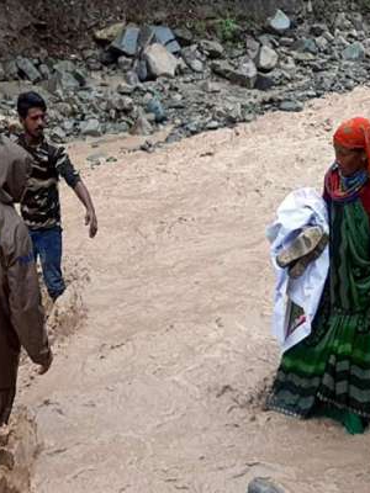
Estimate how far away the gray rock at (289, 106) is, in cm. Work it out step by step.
Opposite edges: (278, 105), (303, 106)
Physical size: about 31.9 cm
Size in the image = sqrt((303 - 278)^2 + (106 - 105)^2) = 25 px
Focal length: about 810 px
Distance from the camera = focal length * physical size / size in the image = 810 * 31.9 / 25 = 1033.6 cm
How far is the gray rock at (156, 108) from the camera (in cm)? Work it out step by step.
Opposite edges: (148, 100), (165, 120)
Physical size: about 34.8 cm
Size in the image = sqrt((165 - 148)^2 + (120 - 100)^2) = 26 px
Distance from the camera = focal length * physical size / size in the image = 810 * 34.8 / 26 = 1084.2 cm
